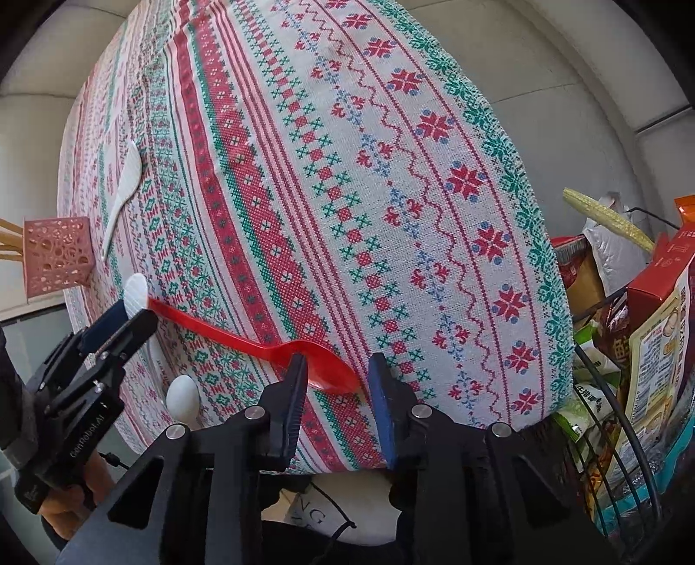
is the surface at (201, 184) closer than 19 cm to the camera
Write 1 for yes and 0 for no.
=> 1
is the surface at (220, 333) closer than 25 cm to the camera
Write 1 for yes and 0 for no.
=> 1
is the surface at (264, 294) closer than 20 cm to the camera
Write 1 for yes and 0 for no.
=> 1
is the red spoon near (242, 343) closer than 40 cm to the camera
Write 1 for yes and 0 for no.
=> 1
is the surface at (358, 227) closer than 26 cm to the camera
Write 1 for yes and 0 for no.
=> 1
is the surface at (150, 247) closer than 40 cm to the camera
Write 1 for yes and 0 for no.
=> 1
